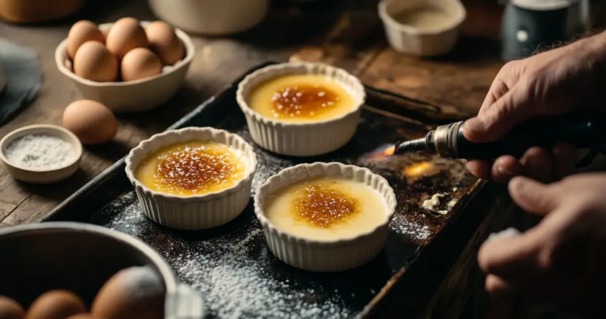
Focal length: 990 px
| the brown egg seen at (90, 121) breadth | 0.048 meters |
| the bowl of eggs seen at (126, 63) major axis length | 0.126 meters |
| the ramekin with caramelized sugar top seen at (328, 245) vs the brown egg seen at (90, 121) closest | the ramekin with caramelized sugar top |
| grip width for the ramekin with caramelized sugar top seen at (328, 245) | 0.099 meters |
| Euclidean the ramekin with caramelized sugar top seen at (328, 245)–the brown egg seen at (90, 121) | 0.262 meters |
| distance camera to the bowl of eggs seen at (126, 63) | 0.911 meters |
